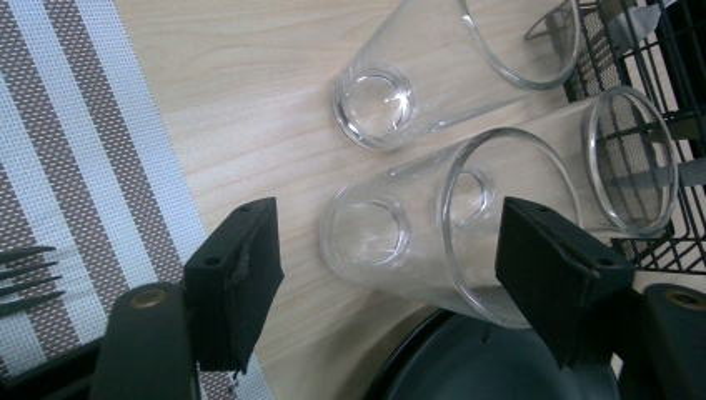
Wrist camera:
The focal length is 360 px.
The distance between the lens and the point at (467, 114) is 15.2 centimeters.
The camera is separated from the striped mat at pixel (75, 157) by 15.3 centimeters.
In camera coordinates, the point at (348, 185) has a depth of 20.4 centimeters.
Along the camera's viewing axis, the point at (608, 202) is 13.5 centimeters out.
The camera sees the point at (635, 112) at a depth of 15.9 centimeters.
